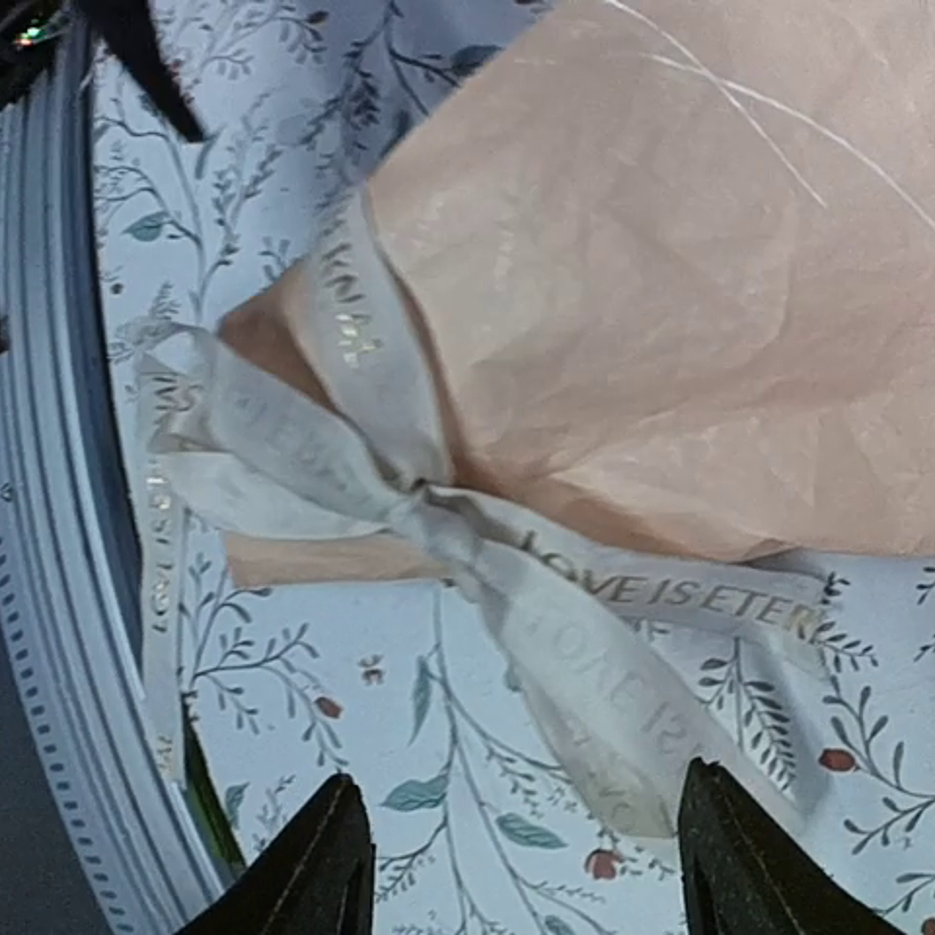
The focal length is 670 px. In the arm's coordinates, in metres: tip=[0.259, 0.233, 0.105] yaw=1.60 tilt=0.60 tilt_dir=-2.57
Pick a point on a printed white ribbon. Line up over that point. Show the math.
Printed white ribbon: at (256, 458)
Spot straight below the gripper: (609, 698)
Offset right in the picture ≈ -0.093 m
Offset up in the picture ≈ 0.060 m
Picture right, in the arm's axes = (cos(yaw), sin(yaw)) = (cos(1.60), sin(1.60)) = (-0.029, 1.000)
Picture up, in the arm's axes = (-sin(yaw), cos(yaw)) = (-1.000, -0.029)
Move = offset right × picture right + offset up × picture up = -0.093 × (-0.029, 1.000) + 0.060 × (-1.000, -0.029) = (-0.057, -0.095) m
Target = tip + move = (0.259, 0.233) + (-0.057, -0.095) = (0.202, 0.138) m
Distance to move = √((-0.057)² + (-0.095)²) = 0.111 m
Lined up already (within 0.02 m)? 0.111 ≥ 0.02, so no
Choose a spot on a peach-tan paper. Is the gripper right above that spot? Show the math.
Peach-tan paper: at (772, 277)
Spot straight below the gripper: (609, 698)
Offset right in the picture ≈ 0.041 m
Offset up in the picture ≈ 0.092 m
Picture right, in the arm's axes = (cos(yaw), sin(yaw)) = (cos(1.60), sin(1.60)) = (-0.029, 1.000)
Picture up, in the arm's axes = (-sin(yaw), cos(yaw)) = (-1.000, -0.029)
Move = offset right × picture right + offset up × picture up = 0.041 × (-0.029, 1.000) + 0.092 × (-1.000, -0.029) = (-0.093, 0.038) m
Target = tip + move = (0.259, 0.233) + (-0.093, 0.038) = (0.166, 0.271) m
Distance to move = √((-0.093)² + 0.038²) = 0.100 m
Lined up (within 0.02 m)? 0.100 ≥ 0.02, so no
